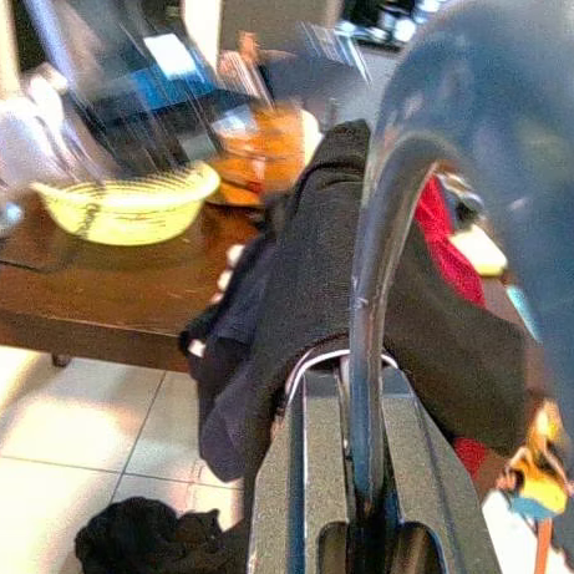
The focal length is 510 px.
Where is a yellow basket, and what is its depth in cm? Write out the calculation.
Pixel: (132, 206)
Opposite edges: (53, 220), (206, 199)
Span in pixels = sqrt((206 - 53)**2 + (220 - 199)**2) = 154 px
Physical span ~ 23.8 cm
Distance = focal length * physical span / span in pixels = 510 * 23.8 / 154 = 78.8 cm
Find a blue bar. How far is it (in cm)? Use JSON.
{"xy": [369, 311], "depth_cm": 6.8}
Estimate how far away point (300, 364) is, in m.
0.12
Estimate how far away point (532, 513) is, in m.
0.85
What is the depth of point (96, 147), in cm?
23.5
